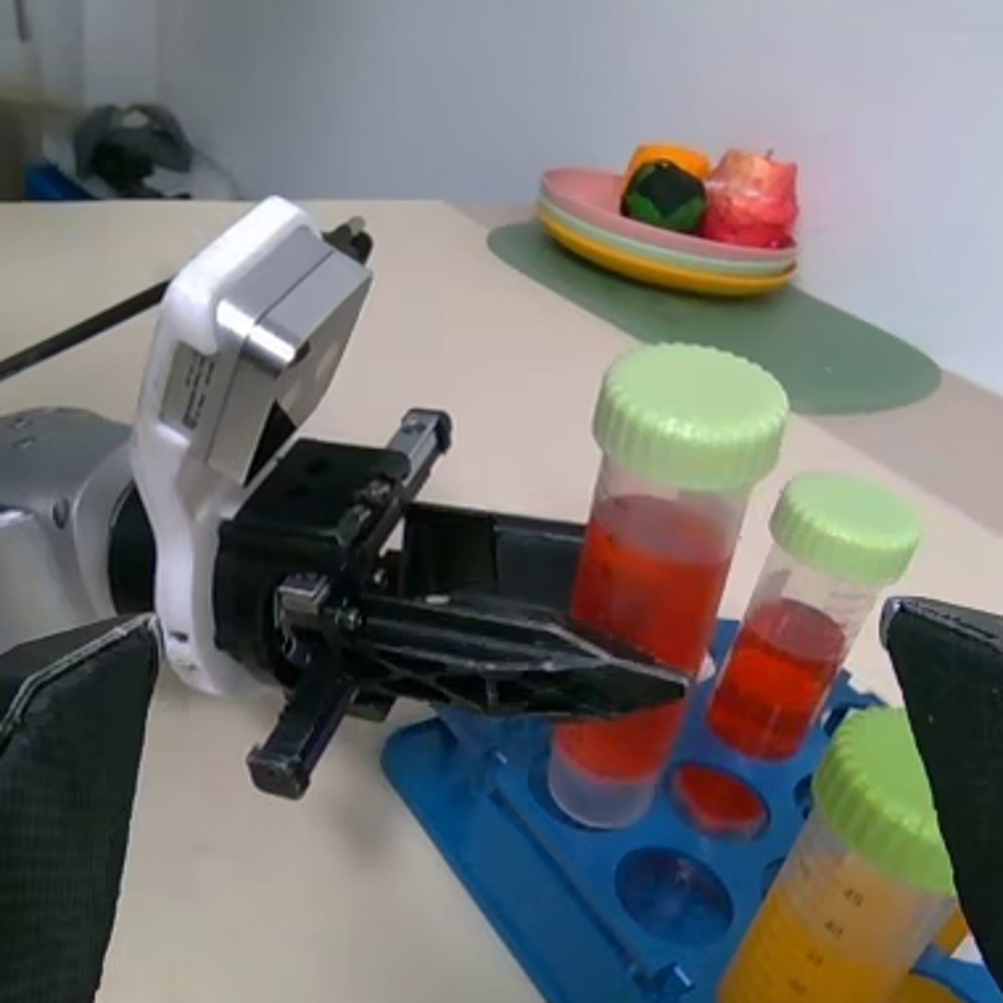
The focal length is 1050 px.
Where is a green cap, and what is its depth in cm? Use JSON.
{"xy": [692, 418], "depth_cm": 19.4}
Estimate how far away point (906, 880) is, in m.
0.17
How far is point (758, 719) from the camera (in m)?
0.28
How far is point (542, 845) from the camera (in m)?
0.25
